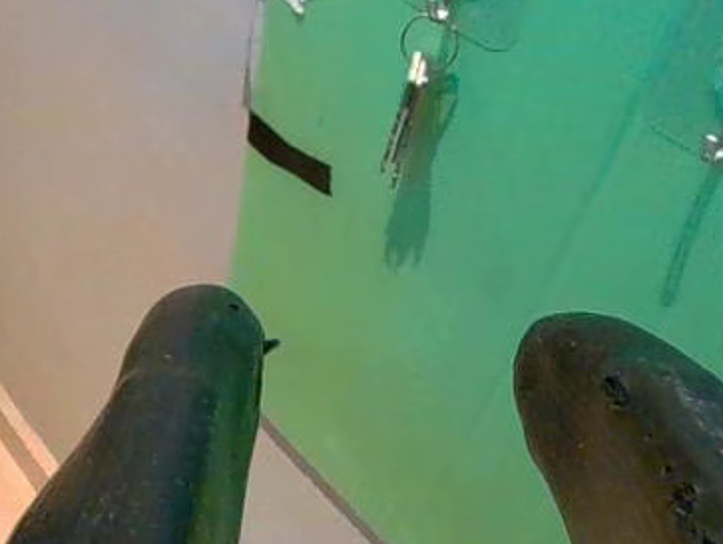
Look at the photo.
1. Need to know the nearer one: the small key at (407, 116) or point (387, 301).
the small key at (407, 116)
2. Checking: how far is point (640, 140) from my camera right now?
23.7 cm
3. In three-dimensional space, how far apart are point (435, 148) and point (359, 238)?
6.6 cm
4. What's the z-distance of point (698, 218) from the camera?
23.3 cm
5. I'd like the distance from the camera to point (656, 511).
7.0 cm
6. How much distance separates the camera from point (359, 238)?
34.7 cm
